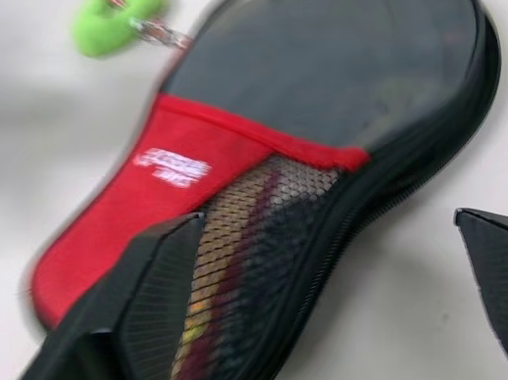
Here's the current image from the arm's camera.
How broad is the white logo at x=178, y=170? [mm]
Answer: 14mm
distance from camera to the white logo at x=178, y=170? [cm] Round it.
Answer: 17cm
